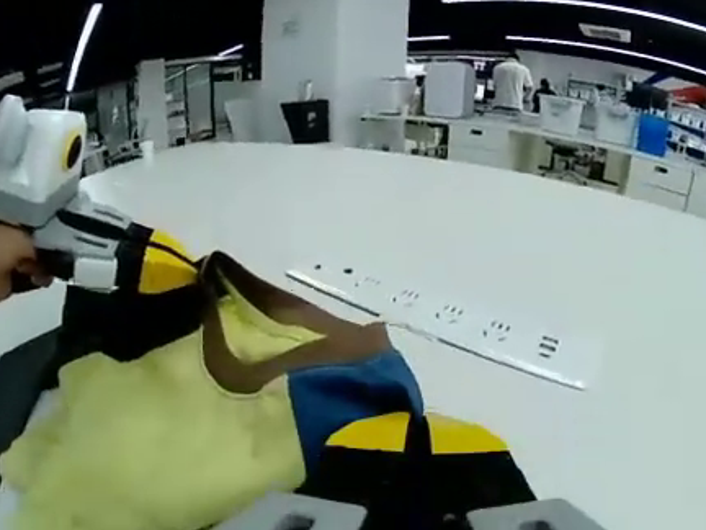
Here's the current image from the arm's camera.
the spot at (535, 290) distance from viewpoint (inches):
11.6
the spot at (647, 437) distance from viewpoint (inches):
5.3
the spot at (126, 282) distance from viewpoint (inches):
7.6
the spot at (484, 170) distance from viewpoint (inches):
29.2
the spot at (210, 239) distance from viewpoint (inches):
17.7
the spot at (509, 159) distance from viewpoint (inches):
75.6
